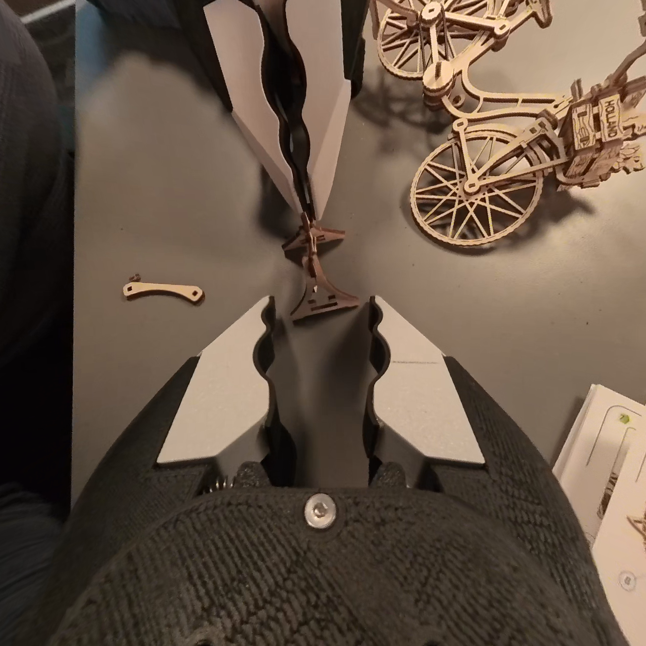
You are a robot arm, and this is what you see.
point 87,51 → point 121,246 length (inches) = 10
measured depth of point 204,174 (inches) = 8
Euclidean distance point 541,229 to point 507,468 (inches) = 6
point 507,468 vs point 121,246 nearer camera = point 507,468
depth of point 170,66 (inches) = 10
